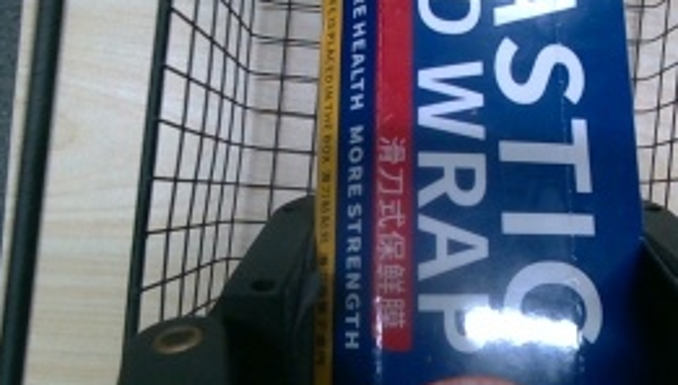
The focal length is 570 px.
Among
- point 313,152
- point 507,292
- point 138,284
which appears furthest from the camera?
point 313,152

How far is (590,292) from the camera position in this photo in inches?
2.90

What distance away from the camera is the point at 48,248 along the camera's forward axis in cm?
21.3

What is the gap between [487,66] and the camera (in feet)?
0.26

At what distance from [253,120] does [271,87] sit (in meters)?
0.01

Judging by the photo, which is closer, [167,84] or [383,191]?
[383,191]

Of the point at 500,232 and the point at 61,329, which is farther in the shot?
the point at 61,329

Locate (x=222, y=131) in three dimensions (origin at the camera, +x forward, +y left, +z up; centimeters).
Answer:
(20.6, 4.0, 2.2)

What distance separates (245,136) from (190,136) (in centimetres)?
1.9

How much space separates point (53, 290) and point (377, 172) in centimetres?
17.6

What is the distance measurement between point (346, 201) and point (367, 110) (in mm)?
13

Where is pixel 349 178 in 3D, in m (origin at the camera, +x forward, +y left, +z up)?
(0.079, -0.002, 0.002)

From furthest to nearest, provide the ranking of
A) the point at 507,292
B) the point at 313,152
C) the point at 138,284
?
the point at 313,152 → the point at 138,284 → the point at 507,292

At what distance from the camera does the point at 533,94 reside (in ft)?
0.26

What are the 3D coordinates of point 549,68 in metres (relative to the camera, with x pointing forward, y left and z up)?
(0.080, -0.031, 0.018)

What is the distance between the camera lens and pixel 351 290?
0.08 meters

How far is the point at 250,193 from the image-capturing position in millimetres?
206

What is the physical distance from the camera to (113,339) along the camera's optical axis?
0.693 ft

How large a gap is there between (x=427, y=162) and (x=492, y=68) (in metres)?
0.02

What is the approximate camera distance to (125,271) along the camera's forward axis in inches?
8.30

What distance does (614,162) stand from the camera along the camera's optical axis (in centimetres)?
7.7

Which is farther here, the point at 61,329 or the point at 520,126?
the point at 61,329

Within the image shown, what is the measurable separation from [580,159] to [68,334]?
195 millimetres
